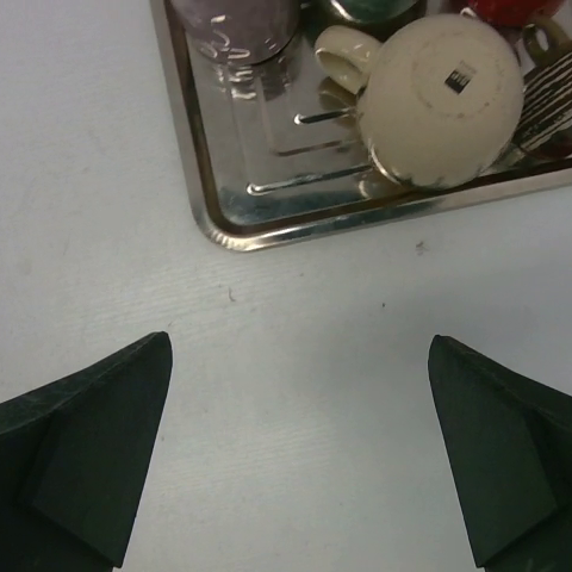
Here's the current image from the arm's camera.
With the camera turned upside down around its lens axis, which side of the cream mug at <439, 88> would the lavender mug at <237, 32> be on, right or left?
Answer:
right
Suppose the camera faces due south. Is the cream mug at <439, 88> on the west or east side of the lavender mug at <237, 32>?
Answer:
west
